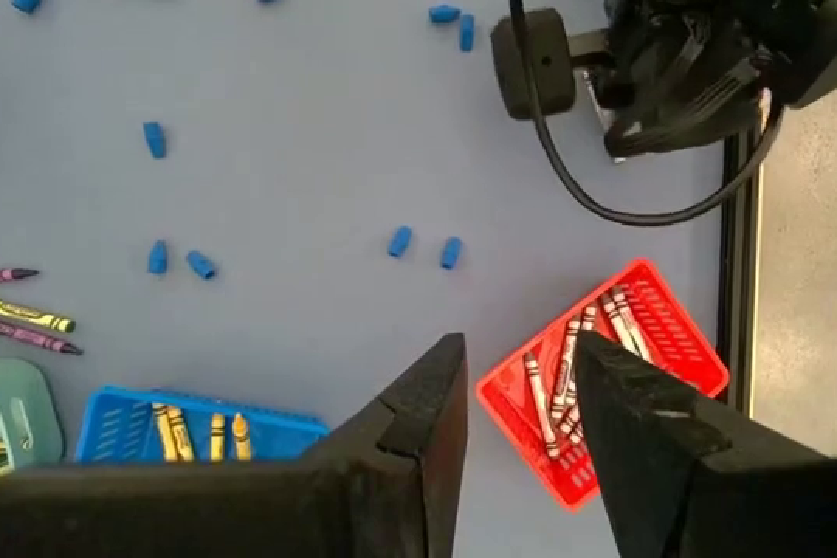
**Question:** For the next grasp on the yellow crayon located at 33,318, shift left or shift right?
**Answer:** left

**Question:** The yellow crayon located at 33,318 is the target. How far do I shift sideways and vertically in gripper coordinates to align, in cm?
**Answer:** left by 32.1 cm; down by 9.7 cm

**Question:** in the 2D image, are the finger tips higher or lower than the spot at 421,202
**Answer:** lower

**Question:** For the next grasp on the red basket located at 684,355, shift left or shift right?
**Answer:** right

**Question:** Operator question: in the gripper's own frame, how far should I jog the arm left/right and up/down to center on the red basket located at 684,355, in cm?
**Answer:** right by 15.0 cm; down by 13.6 cm

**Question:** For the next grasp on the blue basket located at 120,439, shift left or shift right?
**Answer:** left

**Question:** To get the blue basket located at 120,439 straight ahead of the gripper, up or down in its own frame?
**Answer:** down

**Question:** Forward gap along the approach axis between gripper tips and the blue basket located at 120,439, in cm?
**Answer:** 18.4 cm

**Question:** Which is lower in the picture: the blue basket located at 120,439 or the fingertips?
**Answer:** the blue basket located at 120,439

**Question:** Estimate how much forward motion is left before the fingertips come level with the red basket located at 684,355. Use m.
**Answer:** 0.242 m

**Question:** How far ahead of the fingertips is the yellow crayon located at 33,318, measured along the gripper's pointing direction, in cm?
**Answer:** 22.4 cm

